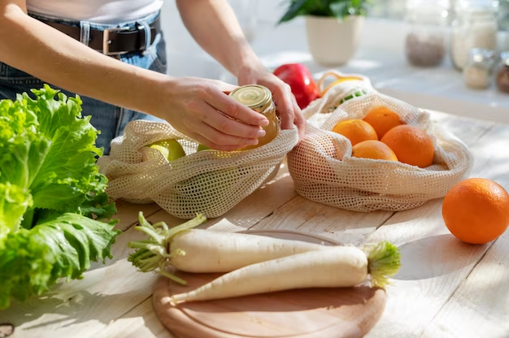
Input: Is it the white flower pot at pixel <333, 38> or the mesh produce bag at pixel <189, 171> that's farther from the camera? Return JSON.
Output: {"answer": "white flower pot"}
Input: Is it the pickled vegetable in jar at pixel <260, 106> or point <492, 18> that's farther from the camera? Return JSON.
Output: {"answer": "point <492, 18>"}
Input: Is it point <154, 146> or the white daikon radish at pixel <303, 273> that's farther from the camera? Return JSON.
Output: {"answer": "point <154, 146>"}
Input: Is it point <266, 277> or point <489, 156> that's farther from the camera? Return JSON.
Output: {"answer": "point <489, 156>"}
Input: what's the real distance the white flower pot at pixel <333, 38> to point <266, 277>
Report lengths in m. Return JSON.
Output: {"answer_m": 1.48}
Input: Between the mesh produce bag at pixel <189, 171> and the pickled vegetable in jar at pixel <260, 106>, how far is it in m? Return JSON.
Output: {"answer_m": 0.13}
